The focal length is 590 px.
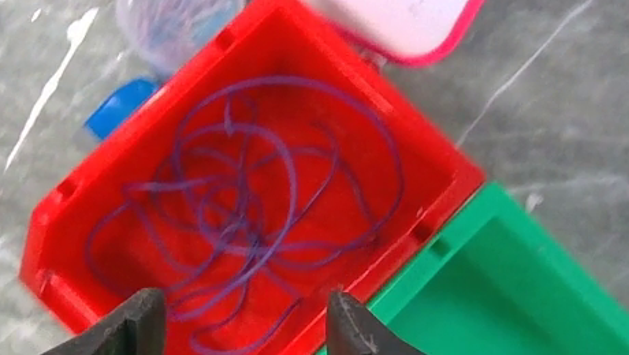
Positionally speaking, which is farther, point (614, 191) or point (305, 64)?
point (614, 191)

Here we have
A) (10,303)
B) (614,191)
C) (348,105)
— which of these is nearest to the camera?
(348,105)

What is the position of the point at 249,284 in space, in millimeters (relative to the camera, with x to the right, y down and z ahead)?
(-34, 56, 306)

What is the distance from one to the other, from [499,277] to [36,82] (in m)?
0.265

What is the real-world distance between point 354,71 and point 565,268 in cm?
11.3

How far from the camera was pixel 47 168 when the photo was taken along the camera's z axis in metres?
0.312

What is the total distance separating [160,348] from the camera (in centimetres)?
13.4

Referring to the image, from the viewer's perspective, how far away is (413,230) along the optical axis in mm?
238

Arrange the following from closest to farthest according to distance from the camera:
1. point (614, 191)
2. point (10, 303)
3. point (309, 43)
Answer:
1. point (309, 43)
2. point (10, 303)
3. point (614, 191)

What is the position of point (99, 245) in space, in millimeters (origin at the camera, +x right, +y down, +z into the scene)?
(-110, 34, 292)

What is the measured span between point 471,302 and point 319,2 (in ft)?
0.554

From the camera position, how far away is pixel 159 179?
0.954 ft

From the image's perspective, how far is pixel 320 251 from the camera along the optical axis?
1.016 ft

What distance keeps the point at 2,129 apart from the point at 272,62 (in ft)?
0.519

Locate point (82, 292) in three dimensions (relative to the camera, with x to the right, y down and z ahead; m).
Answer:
(-0.108, 0.054, 0.266)

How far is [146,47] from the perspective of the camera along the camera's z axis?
0.279 metres

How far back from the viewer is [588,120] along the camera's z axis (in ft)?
1.087

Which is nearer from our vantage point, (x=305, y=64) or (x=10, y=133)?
(x=305, y=64)

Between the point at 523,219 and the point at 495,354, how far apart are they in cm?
10.2

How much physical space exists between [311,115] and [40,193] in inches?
5.96

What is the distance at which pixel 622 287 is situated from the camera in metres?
0.317

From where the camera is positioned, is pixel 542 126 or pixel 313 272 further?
pixel 542 126

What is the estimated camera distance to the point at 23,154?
31.3 cm
